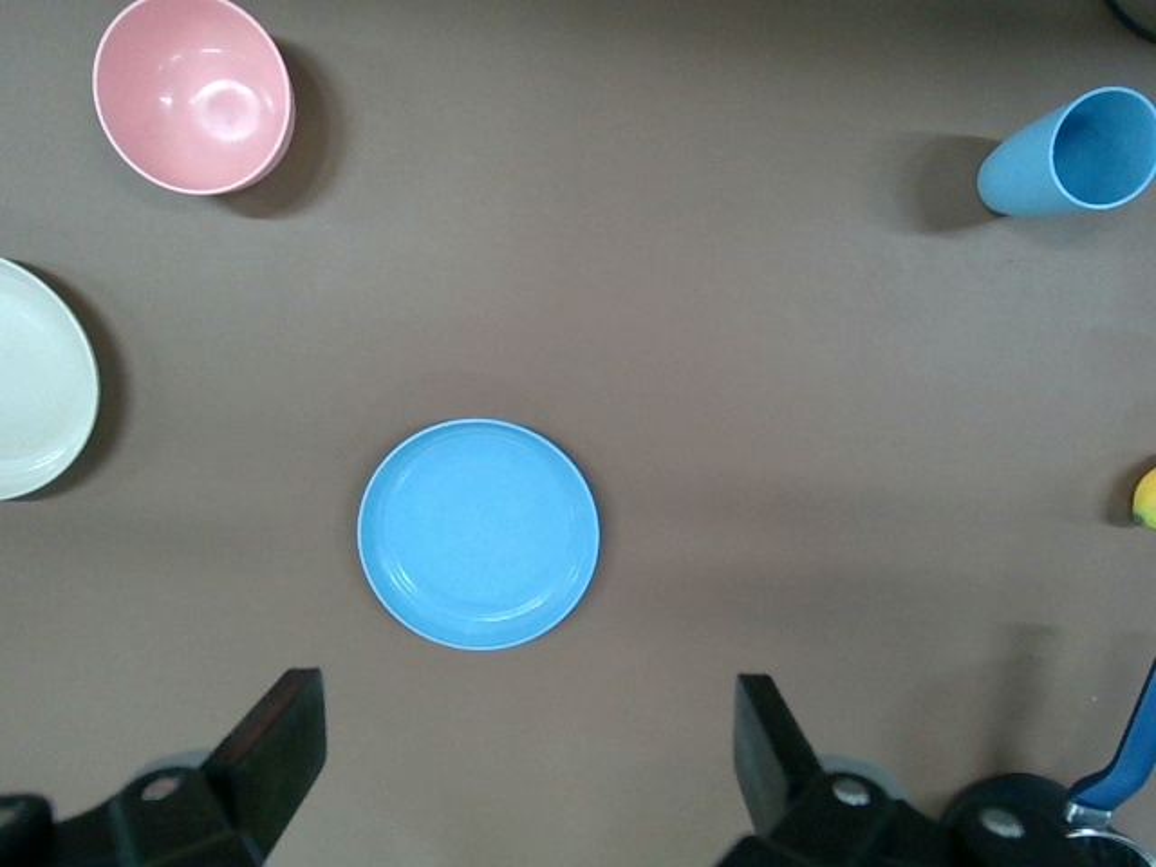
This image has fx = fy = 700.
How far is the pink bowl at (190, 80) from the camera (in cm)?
46.5
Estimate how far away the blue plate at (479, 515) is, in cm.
58.3
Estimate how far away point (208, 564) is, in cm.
59.8
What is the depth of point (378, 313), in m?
0.567
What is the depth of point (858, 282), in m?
0.574
